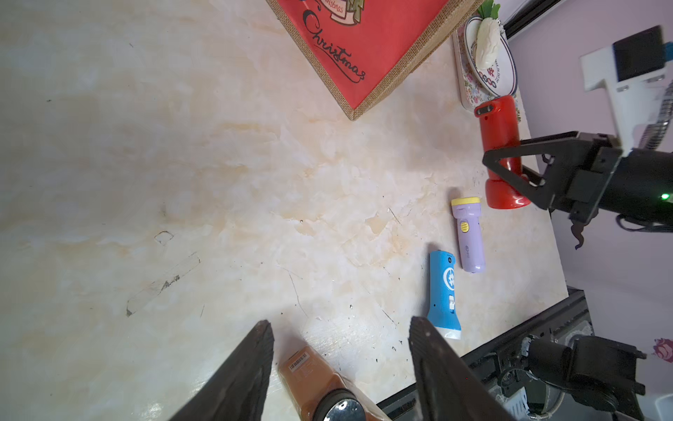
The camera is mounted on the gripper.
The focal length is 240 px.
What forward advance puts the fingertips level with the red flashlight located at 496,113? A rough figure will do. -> About 0.22 m along the axis.
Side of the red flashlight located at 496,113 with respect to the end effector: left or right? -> The answer is right.
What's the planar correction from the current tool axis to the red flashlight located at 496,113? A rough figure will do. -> Move 0.18 m to the right and 0.05 m up.
